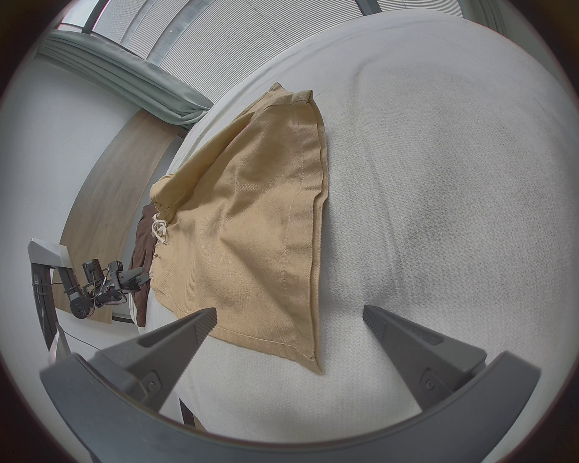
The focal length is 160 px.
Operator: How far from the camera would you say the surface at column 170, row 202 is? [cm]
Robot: approx. 28.1 cm
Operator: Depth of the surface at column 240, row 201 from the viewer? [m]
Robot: approx. 0.169 m
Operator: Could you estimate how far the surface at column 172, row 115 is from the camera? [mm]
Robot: approx. 832 mm
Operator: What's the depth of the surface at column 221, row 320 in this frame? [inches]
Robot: approx. 5.4 in
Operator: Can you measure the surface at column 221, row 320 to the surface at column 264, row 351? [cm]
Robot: approx. 6.1 cm
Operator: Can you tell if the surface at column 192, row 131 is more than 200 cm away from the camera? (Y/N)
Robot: N
